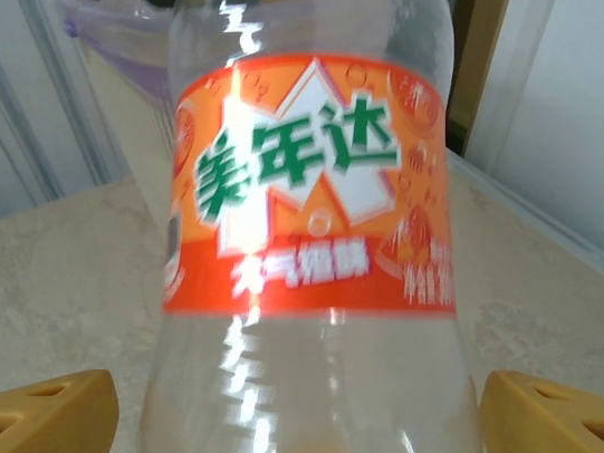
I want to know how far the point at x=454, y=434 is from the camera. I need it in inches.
3 in or so.
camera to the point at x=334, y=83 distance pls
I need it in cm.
Looks like 8 cm.
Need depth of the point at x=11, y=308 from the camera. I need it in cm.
The camera is 48 cm from the point at x=11, y=308.
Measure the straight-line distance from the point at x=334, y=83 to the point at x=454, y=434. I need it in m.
Just about 0.06 m.
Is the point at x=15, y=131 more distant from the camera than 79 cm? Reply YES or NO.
NO.
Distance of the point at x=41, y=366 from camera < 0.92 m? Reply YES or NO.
YES.
